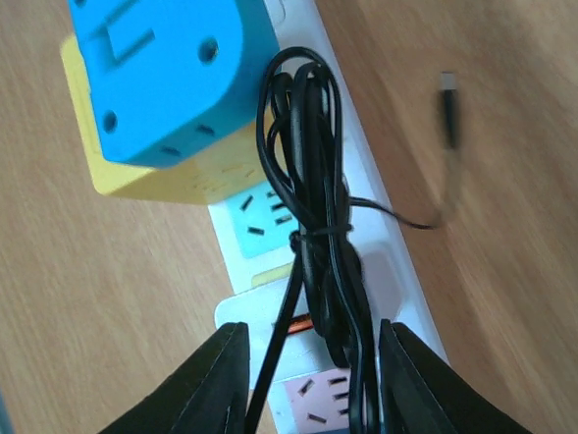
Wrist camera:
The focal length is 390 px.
**Question:** how much do we translate the arm in the plane perpendicular to the gripper's axis to target the yellow plug
(Unit: inches) Use signs: + is right and down.
**Answer:** [-1.2, -1.0]

**Question:** Left or right: which way must the jaws travel to line up with the socket at (262,222)?
**Answer:** left

**Question:** Robot self-check: advance 6 inches in gripper direction; still short of the yellow plug?
**Answer:** No

**Question:** What advance is still needed to bring the fingertips level with the socket at (262,222)? (Unit: inches)
**Answer:** 3.1

